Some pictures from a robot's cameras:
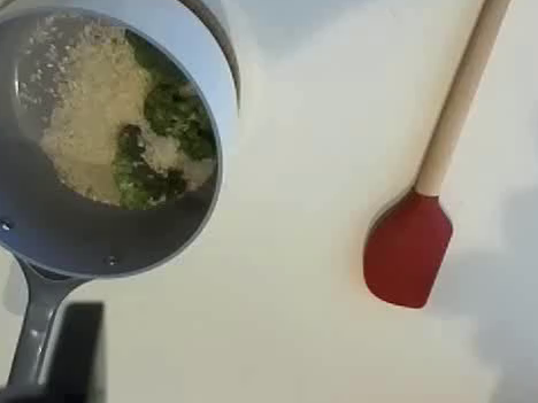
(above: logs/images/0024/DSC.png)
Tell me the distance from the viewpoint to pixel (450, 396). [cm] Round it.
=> 76
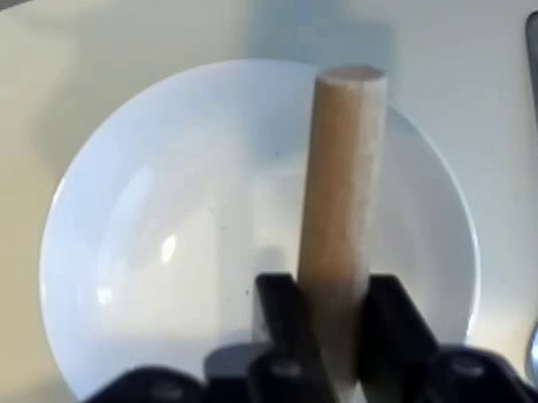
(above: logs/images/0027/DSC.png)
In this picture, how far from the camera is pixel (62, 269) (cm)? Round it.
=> 36
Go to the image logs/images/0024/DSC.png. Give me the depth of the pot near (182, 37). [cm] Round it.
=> 53
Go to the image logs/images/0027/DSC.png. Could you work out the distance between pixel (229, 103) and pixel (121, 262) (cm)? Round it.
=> 9
